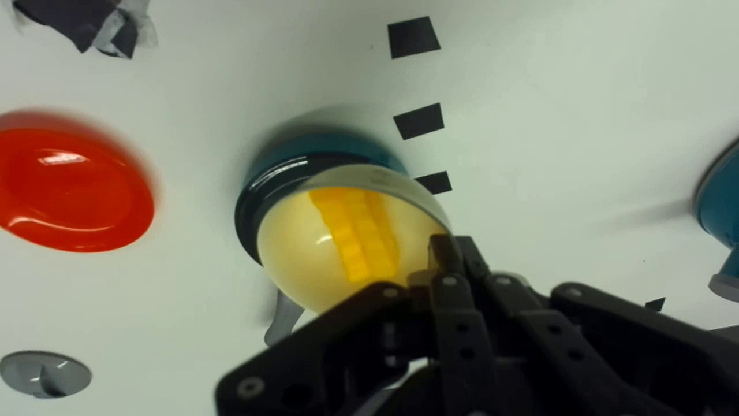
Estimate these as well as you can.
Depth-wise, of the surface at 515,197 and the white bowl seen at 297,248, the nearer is the white bowl seen at 297,248.
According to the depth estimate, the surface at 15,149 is 23.2 centimeters from the camera.
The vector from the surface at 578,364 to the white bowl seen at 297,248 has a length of 12.6 centimeters.
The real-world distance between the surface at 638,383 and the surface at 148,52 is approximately 24.0 centimeters.
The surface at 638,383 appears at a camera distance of 10.4 centimeters.
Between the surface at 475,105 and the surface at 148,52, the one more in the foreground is the surface at 148,52.
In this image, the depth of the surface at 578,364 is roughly 8.6 centimeters.
